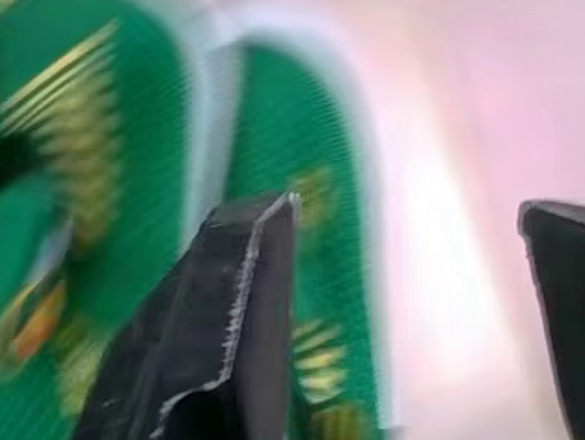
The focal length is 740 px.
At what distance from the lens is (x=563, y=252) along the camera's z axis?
92 millimetres

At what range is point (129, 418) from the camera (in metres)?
0.064

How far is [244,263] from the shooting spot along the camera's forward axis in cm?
7.8

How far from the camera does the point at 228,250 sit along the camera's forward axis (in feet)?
0.264

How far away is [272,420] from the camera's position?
0.079 m

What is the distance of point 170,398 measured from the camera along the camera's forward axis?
0.210ft

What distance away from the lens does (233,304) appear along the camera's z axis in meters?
0.072

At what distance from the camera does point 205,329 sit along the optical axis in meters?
0.070
